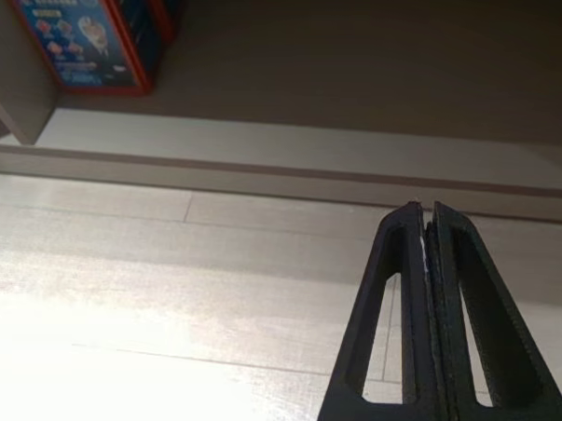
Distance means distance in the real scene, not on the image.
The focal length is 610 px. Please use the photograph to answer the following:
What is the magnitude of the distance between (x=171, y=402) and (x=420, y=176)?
16.48 inches

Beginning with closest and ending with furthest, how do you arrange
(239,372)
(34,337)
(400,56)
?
(239,372)
(34,337)
(400,56)

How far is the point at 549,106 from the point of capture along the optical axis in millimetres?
801

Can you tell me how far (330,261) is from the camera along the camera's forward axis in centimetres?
81.3

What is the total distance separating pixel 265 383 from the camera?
28.89 inches

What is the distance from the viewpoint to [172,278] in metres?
0.84

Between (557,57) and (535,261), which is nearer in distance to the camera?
(535,261)

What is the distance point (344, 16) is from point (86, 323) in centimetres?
58.6

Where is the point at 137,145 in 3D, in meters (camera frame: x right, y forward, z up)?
(-0.192, 0.881, 0.088)

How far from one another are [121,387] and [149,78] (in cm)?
43.2

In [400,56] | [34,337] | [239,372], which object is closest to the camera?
[239,372]

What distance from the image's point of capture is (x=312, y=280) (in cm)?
80.1

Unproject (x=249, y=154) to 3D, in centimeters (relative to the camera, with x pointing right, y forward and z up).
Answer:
(-3.8, 84.2, 7.6)

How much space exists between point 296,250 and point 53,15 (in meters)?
0.43

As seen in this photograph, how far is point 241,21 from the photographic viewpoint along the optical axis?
0.98 metres

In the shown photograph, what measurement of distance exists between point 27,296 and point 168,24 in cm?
44.2

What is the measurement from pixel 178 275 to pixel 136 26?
343 millimetres

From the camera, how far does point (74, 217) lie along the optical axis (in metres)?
0.92

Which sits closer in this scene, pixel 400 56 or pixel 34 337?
pixel 34 337

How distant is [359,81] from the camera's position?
87.9 cm

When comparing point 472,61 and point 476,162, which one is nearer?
point 476,162

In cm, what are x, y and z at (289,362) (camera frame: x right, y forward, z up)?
(1.3, 74.4, -18.7)

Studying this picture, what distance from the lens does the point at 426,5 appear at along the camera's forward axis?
37.15 inches
